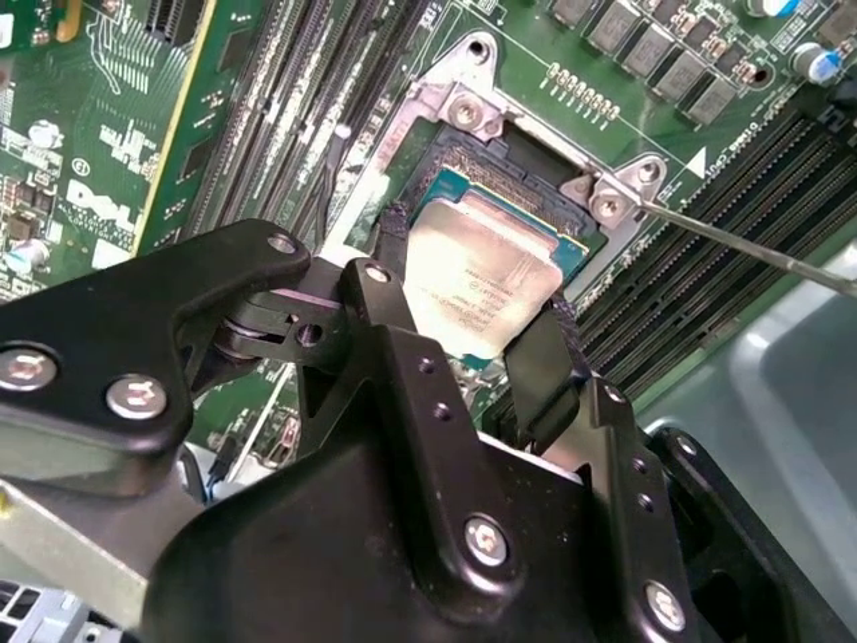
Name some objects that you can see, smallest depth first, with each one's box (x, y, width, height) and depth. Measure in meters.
1. thin metal rod: [641, 201, 216, 98]; 0.100 m
2. metal CPU socket bracket: [328, 31, 339, 226]; 0.131 m
3. green motherboard: [0, 0, 857, 461]; 0.147 m
4. thin metal rod: [226, 363, 69, 119]; 0.198 m

